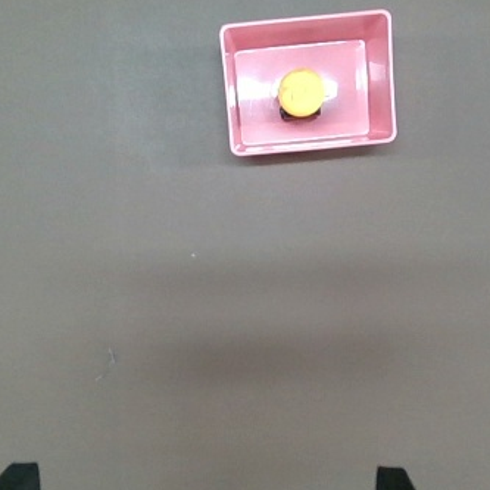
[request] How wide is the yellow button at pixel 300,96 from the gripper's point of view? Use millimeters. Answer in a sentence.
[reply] To grasp the yellow button at pixel 300,96, the gripper must open about 38 mm.
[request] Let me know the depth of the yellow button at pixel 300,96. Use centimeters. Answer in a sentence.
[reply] The z-distance from the camera to the yellow button at pixel 300,96 is 47.1 cm.
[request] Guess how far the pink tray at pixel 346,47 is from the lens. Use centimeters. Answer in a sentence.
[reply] The range from the camera to the pink tray at pixel 346,47 is 53.6 cm.
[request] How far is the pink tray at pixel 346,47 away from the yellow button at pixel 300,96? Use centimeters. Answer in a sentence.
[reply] The distance from the pink tray at pixel 346,47 to the yellow button at pixel 300,96 is 10.5 cm.
